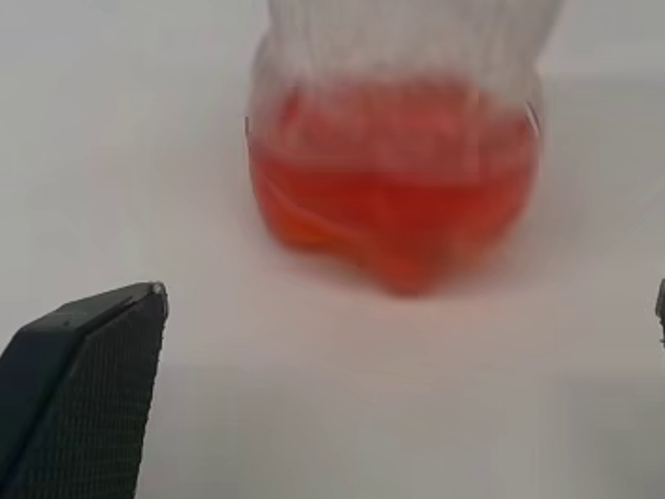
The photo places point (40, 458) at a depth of 66 mm.
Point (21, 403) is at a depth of 68 mm.
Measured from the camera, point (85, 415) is 75 mm away.
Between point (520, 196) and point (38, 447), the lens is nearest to point (38, 447).
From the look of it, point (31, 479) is 64 mm from the camera.
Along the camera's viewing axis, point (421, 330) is 146 mm out.
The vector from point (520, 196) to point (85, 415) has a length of 95 mm.
